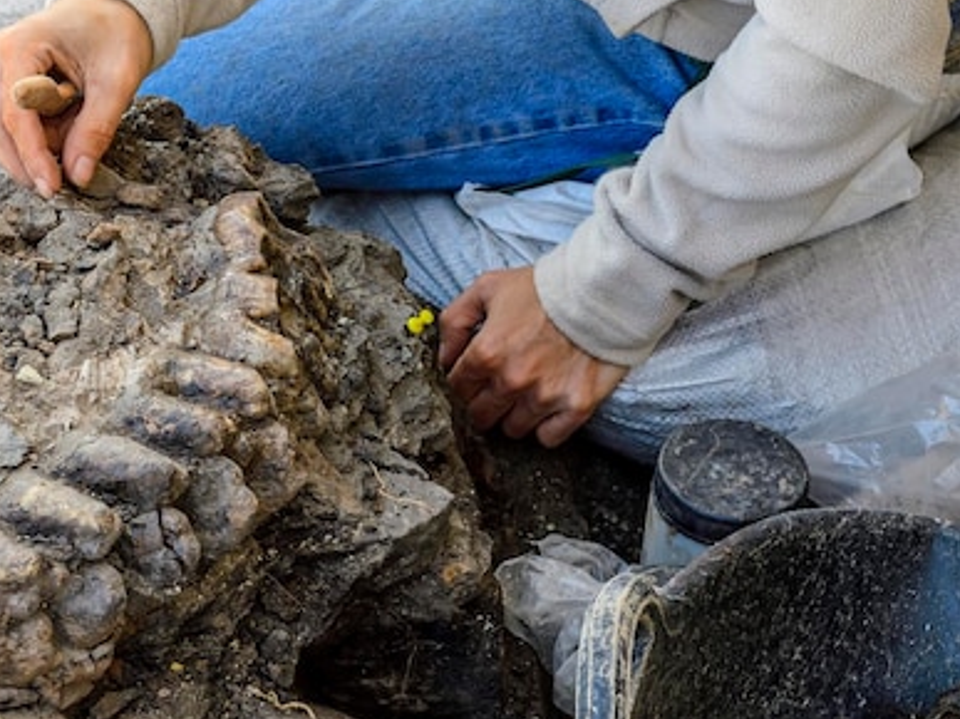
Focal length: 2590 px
(1) will need to grip the black plastic lid, how wide is it
[a] 0.08 metres
[b] 0.06 metres
Solution: a
